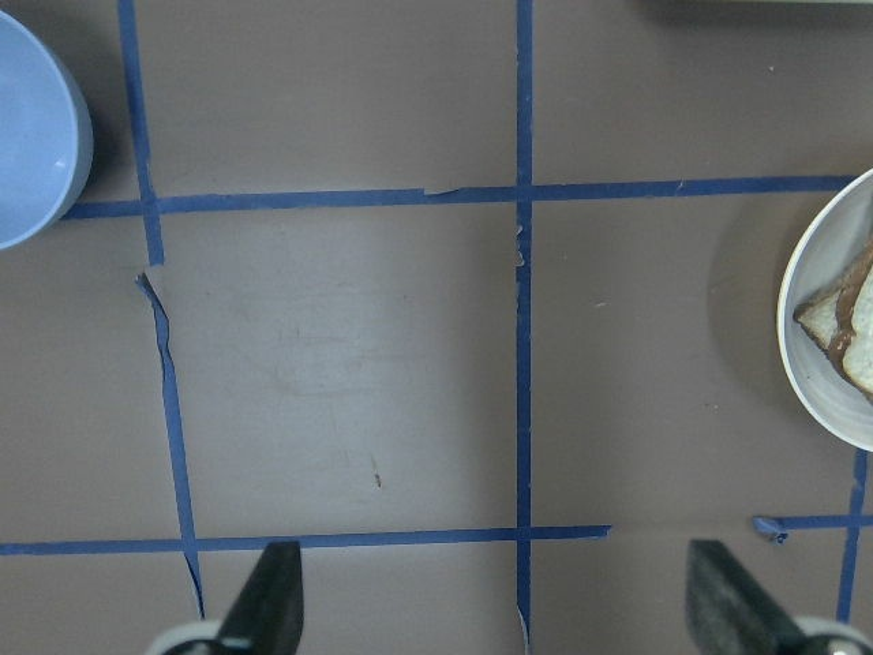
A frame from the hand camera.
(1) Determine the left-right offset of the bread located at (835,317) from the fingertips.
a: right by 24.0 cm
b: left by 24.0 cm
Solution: a
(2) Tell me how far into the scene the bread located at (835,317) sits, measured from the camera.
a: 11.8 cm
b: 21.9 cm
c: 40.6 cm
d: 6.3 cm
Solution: c
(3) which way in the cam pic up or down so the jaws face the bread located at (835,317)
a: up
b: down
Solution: a
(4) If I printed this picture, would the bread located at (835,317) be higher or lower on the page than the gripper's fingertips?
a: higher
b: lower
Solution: a
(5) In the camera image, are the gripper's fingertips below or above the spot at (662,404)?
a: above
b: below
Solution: b
